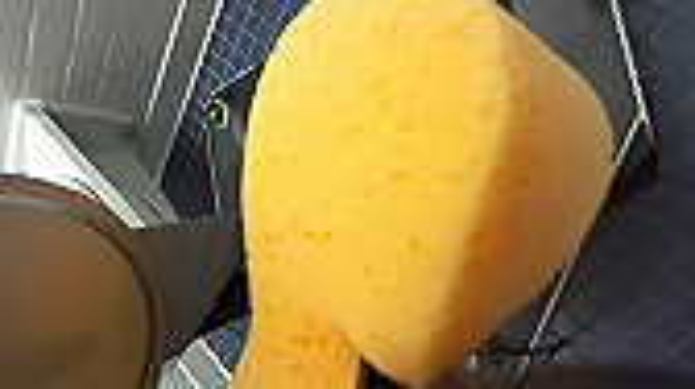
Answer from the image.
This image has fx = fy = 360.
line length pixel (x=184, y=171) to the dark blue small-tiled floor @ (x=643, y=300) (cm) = 122
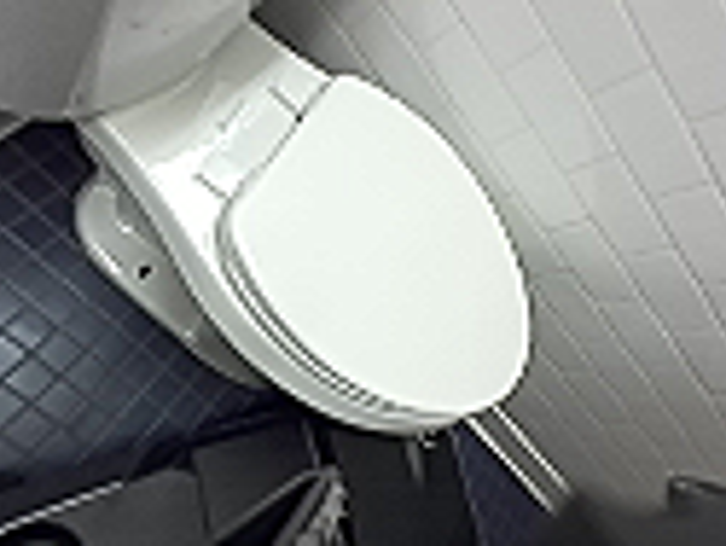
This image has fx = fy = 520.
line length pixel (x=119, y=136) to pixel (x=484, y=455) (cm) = 110
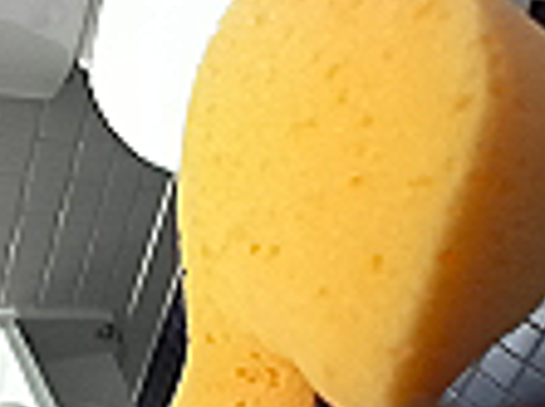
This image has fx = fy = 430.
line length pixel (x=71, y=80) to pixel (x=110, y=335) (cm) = 65
